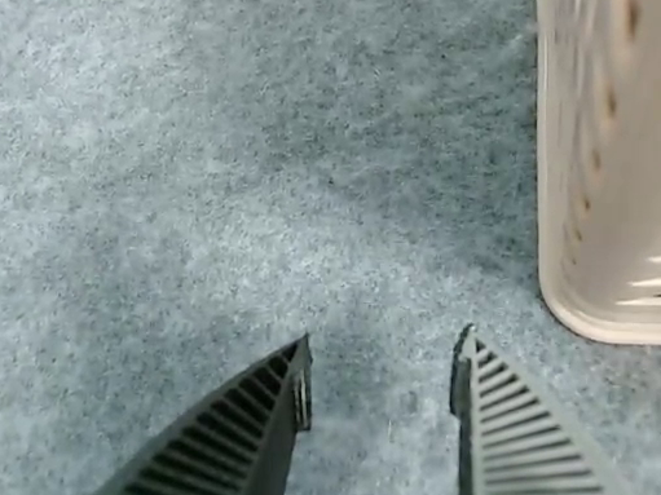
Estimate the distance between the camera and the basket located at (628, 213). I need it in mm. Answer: 92
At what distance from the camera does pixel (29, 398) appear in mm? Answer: 194
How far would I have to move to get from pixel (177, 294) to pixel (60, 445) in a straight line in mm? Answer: 59
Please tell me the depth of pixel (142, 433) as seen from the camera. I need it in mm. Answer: 177
